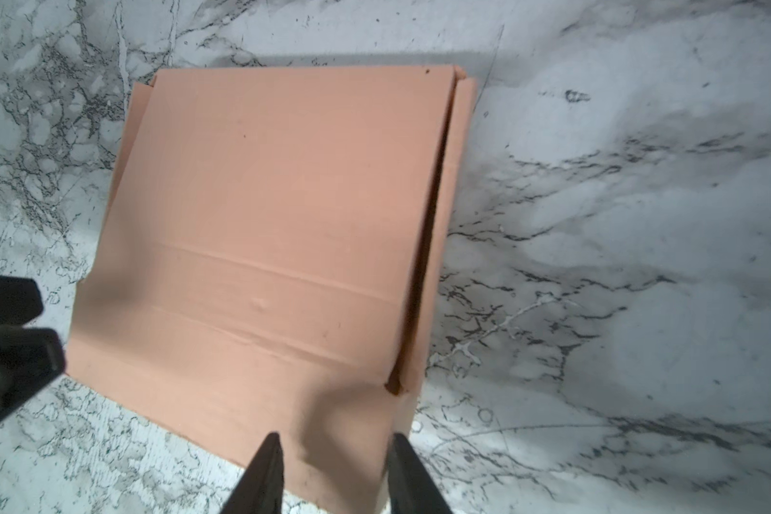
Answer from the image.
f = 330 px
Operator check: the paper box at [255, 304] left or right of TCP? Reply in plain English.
Left, as far as I can tell.
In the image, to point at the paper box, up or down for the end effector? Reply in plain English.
I'd say up.
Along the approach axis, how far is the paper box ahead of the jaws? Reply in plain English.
That'd be 3.7cm.
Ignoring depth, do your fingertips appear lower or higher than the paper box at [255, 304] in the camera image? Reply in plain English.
The fingertips are lower in the camera image.
